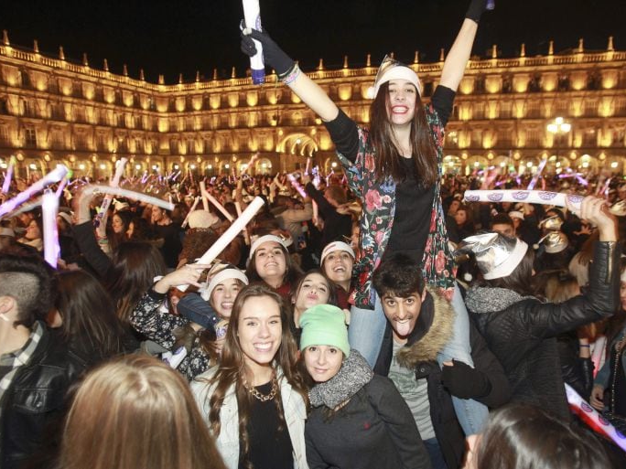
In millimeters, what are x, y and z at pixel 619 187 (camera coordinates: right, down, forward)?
(10720, -1635, 15437)

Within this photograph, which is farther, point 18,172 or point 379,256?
point 18,172

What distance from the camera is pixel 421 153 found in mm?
2441

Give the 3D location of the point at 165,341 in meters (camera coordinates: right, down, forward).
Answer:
(-1.03, 0.75, 3.18)

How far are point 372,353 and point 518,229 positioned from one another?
224 inches

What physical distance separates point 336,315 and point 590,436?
1407 mm

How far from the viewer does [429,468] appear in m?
2.36

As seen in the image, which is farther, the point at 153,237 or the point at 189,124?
the point at 189,124

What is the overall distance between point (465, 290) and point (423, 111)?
139 cm

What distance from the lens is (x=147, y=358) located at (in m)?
1.60

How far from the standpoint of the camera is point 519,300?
105 inches

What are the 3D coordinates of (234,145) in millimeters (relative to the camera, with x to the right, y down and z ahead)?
(-11167, -12706, 64902)

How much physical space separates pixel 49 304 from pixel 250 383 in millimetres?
1183

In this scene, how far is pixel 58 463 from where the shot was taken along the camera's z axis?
1521 millimetres

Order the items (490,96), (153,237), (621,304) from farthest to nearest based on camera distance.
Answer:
(490,96), (153,237), (621,304)

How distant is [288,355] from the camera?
264 centimetres

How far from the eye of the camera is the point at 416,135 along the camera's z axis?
2.47m

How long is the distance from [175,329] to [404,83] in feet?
7.20

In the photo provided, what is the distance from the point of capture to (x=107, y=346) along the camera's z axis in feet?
9.73

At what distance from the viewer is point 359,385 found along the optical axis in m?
2.30

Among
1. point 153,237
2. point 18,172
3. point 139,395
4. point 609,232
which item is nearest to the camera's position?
point 139,395

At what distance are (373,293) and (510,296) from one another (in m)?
0.84

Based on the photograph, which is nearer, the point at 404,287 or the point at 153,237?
the point at 404,287
